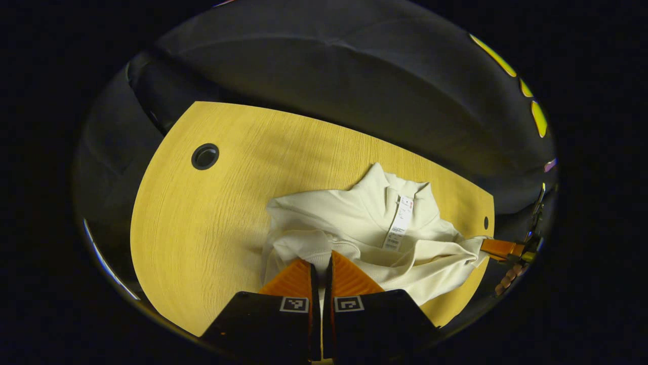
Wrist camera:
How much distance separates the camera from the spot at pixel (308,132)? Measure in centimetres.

Approximately 26.4 centimetres.

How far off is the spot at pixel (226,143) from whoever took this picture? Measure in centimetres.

Somewhere near 22.2 centimetres.

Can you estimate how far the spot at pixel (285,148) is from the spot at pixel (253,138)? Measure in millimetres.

The distance is about 58 millimetres.

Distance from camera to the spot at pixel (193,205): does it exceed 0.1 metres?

yes

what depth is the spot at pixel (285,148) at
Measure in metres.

I'd say 0.243 metres.

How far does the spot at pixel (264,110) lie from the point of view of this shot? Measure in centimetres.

About 26.0 centimetres.

